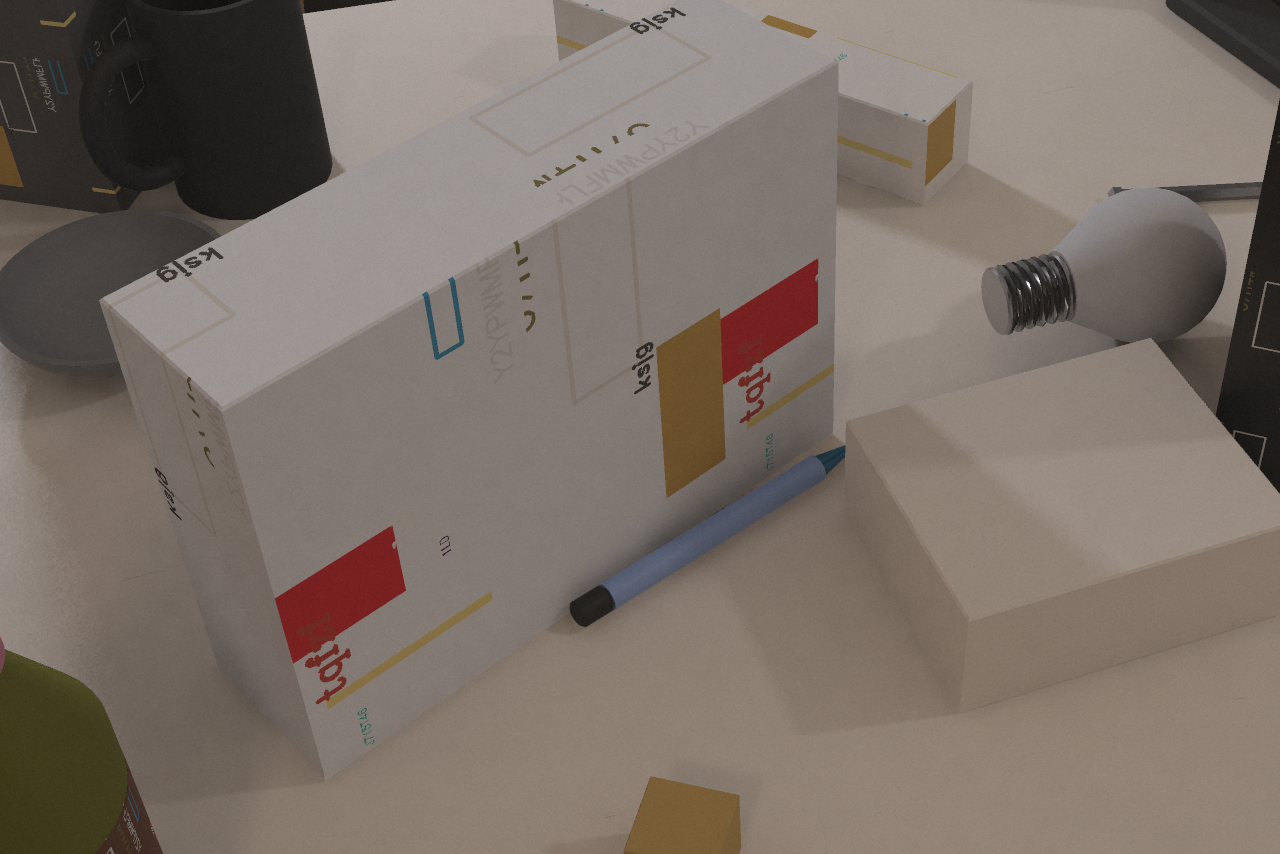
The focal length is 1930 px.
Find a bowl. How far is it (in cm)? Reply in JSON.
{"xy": [75, 280], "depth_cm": 76.5}
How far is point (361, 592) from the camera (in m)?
0.556
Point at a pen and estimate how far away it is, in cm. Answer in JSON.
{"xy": [703, 537], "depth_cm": 64.4}
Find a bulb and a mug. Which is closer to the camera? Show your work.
Bulb: at (1118, 272), depth: about 67.9 cm
Mug: at (218, 104), depth: about 76.3 cm
Comparison: 67.9 < 76.3
Closer to the camera: bulb
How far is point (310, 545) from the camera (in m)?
0.531
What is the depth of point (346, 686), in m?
0.574
